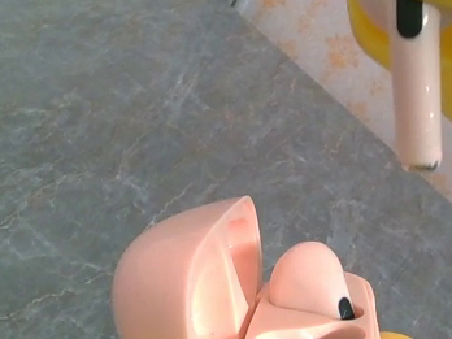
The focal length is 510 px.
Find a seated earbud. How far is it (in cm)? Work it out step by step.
Pixel: (309, 283)
Opposite edges: (309, 312), (323, 244)
Size in the image = sqrt((323 - 309)**2 + (312 - 244)**2) = 69 px
Real size ~ 1.2 cm
Distance = focal length * real size / size in the image = 510 * 1.2 / 69 = 8.9 cm
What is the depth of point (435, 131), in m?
0.064
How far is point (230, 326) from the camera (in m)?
0.072
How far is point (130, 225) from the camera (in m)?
0.324
